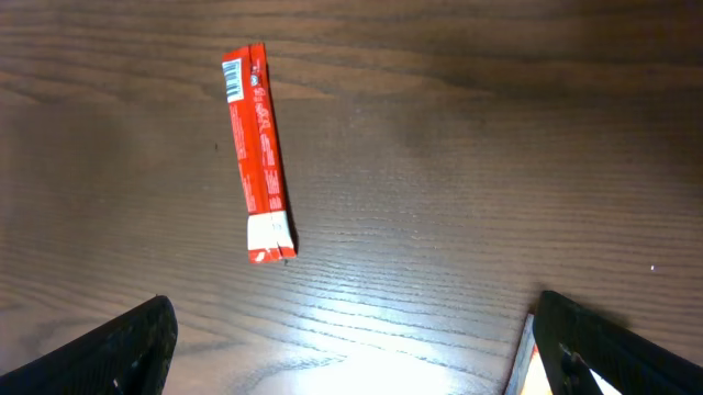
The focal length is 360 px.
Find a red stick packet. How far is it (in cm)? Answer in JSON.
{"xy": [269, 241], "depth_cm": 25.5}
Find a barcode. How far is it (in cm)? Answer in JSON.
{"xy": [231, 66], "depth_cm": 26.0}
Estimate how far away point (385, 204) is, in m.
0.237
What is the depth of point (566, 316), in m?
0.083
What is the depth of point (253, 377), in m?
0.261
